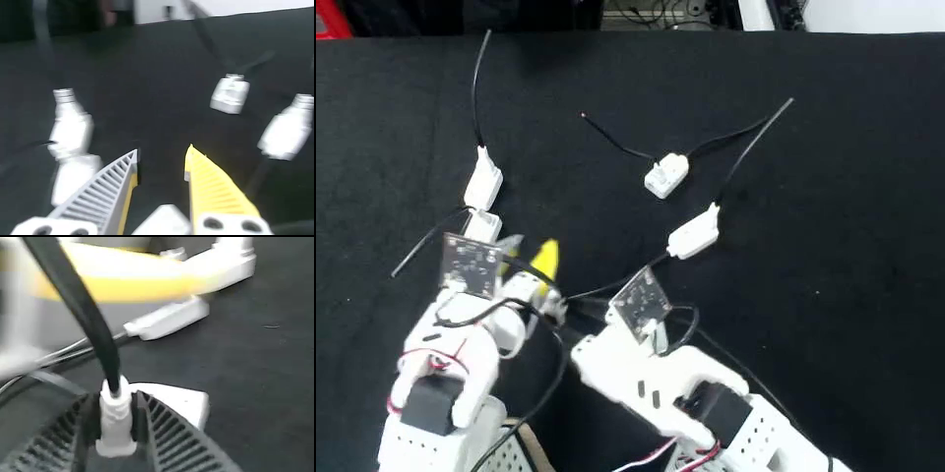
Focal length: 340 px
> Under 5 centimetres from the camera, the small white plug seen at (114, 431)? (Y/N)
N
> I need to know which of the spot at pixel (231, 307) and the spot at pixel (204, 416) is farther from the camera. Answer in a sentence.
That would be the spot at pixel (231, 307).
> What distance is the spot at pixel (31, 466) from the camera at (cm)? Round it. Tell me briefly.
Depth: 9 centimetres.
> Is the spot at pixel (76, 299) further away from the camera than the spot at pixel (254, 365)? (Y/N)
N
> What's the straight distance from the spot at pixel (31, 466) over to the small white plug seen at (114, 431) (cm)? Round it. Tell me briefly.
approx 4 centimetres
